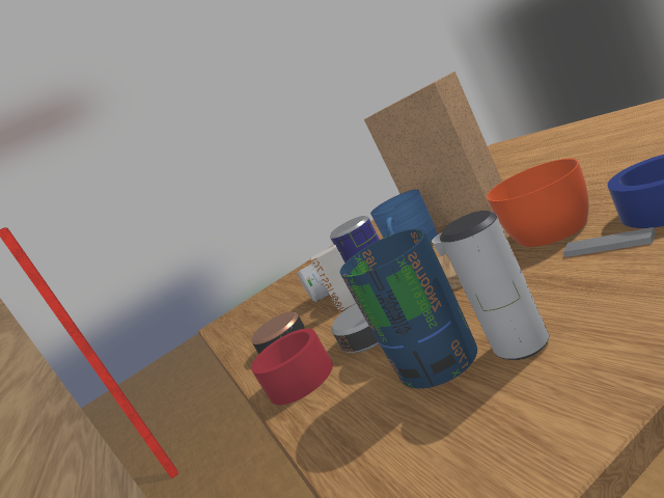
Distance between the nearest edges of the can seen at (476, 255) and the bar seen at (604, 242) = 14.6 cm
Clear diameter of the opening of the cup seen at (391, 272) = 8.7 cm
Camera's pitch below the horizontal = 12 degrees
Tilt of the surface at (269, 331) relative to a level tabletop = 1 degree
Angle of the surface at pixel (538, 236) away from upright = 19 degrees
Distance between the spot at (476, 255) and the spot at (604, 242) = 23.1 cm
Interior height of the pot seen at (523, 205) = 7.1 cm
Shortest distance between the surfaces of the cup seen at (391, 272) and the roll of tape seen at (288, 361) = 10.4 cm
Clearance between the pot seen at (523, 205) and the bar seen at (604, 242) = 2.8 cm
